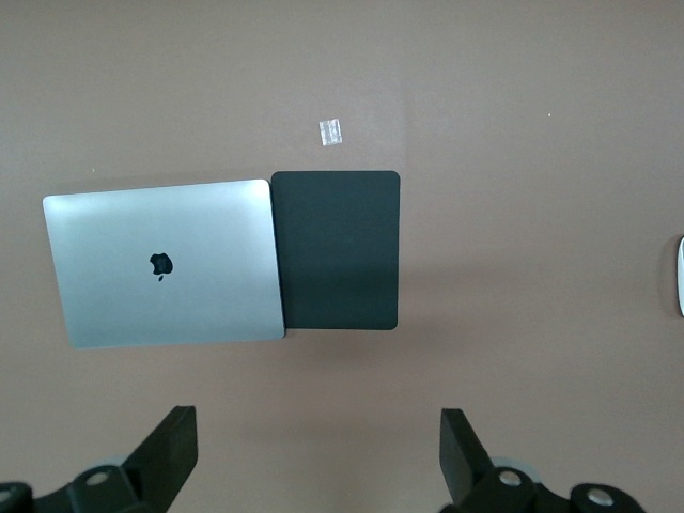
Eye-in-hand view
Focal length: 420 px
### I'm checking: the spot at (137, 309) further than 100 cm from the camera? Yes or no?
No.

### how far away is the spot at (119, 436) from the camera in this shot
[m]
Approximately 0.600 m.

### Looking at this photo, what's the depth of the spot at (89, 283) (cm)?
I'd say 54.8 cm.

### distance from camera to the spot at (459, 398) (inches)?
Maybe 22.1 in.

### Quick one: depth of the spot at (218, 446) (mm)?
Roughly 594 mm from the viewpoint.

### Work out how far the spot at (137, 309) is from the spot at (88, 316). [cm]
approx 7.2 cm

